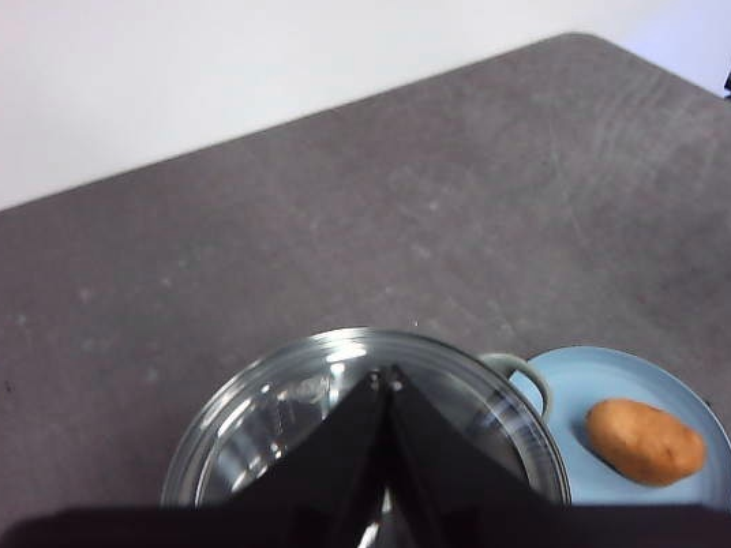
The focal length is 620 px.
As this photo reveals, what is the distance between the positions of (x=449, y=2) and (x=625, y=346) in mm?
617

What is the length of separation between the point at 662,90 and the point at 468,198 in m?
0.448

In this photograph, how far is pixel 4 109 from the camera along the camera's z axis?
0.698m

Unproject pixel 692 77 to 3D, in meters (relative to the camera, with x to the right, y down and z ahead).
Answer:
(0.838, -0.506, 1.562)

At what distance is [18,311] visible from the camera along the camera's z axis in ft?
2.173

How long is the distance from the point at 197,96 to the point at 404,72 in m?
0.347

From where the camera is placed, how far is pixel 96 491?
524mm

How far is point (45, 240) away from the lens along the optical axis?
73.4 cm

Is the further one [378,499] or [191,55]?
[191,55]

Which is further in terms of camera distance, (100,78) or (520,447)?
(100,78)

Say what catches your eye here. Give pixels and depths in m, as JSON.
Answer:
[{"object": "potato", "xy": [645, 442], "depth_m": 0.491}, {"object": "lid", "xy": [280, 404], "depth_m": 0.454}, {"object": "plate", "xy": [578, 383], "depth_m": 0.590}]

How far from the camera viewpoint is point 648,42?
135.2 cm

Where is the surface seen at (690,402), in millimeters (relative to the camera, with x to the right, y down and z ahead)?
(294, 117, 557)

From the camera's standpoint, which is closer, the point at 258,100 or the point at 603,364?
the point at 603,364

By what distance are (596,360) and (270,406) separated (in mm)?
330

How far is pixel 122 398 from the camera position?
587mm

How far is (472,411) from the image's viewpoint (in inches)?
16.73

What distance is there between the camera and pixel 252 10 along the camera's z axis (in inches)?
30.90
